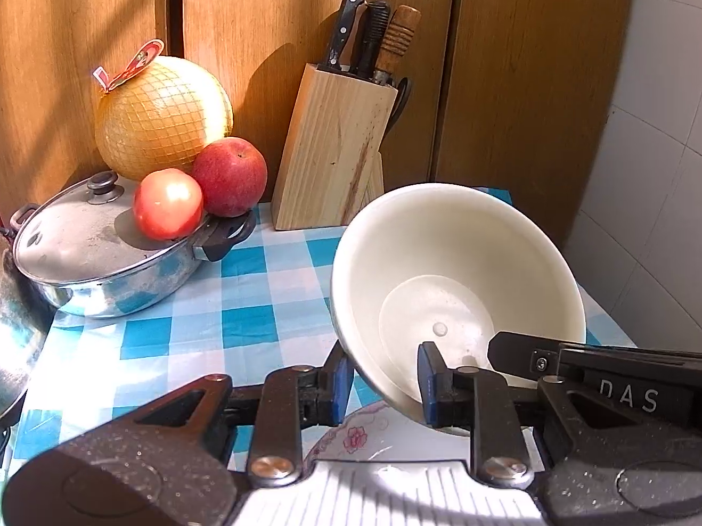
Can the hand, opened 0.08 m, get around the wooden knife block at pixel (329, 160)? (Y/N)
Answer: N
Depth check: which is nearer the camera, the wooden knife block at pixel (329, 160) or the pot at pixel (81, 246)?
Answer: the pot
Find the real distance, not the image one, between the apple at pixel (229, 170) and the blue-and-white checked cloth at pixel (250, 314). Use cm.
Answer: 14.8 cm
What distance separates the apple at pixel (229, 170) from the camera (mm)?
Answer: 361 mm
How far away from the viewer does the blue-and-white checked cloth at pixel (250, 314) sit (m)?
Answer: 0.391 m
